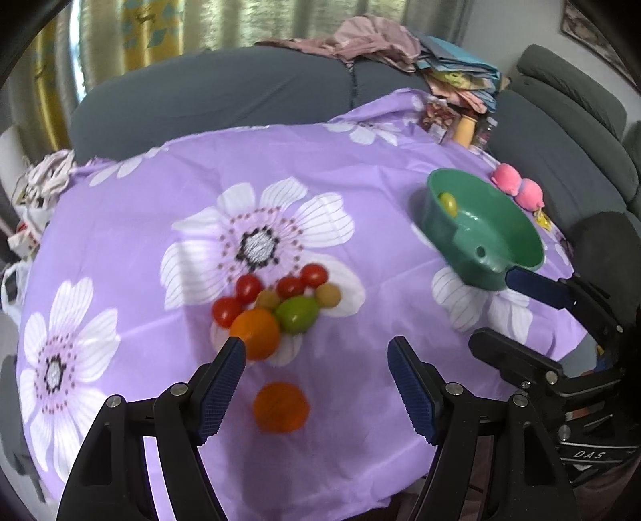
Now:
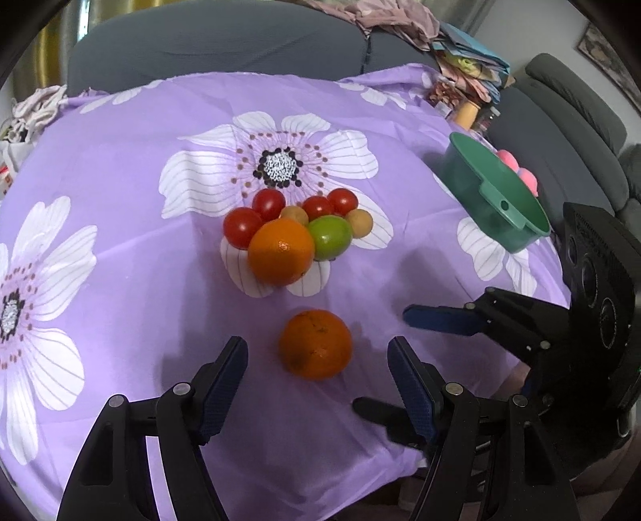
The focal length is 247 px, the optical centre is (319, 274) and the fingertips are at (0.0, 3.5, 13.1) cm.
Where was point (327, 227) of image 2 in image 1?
[295, 307]
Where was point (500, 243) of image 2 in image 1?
[482, 287]
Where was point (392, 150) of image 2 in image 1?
[369, 205]
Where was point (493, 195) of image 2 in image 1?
[468, 243]
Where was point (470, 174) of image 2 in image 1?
[445, 223]
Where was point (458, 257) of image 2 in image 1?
[432, 311]
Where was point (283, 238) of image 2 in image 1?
[250, 329]
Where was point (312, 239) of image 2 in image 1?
[278, 324]
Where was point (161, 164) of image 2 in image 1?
[160, 255]
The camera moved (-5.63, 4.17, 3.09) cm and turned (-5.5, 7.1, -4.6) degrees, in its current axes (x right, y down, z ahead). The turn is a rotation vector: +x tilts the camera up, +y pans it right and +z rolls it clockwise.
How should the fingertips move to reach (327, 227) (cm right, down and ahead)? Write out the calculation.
In image 1: (295, 307)
Lens distortion: small
Corrected for the turn = (295, 307) rotated by (5.5, -7.1, 4.6) degrees = (262, 280)
Shift in x = 262 - 327 = -65 px
Pixels from centre = 262 - 319 = -57 px
Depth = (focal length * move right - pixels from centre * move ahead) / shift = (247 * (-5.63) - (-57) * 3.09) / (-65) = (-1390.61 - (-176.13)) / (-65) = -1214.48 / (-65) = 18.7 cm
Right of the camera ≈ 0.6 cm
Down from the camera ≈ -3.7 cm
From the fingertips = (right, down, depth) - fingertips = (0.6, -3.7, 18.7) - (0.0, 3.5, 13.1) = (0.6, -7.2, 5.6) cm
Between the fingers? no
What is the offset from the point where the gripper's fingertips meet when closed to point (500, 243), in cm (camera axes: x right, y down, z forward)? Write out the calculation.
In image 1: (482, 287)
Lens distortion: too large to triangulate
Estimated depth ≈ 23.9 cm
Right of the camera ≈ 21.9 cm
Down from the camera ≈ -3.8 cm
From the fingertips = (right, down, depth) - fingertips = (21.9, -3.8, 23.9) - (0.0, 3.5, 13.1) = (21.9, -7.3, 10.8) cm
Between the fingers? no
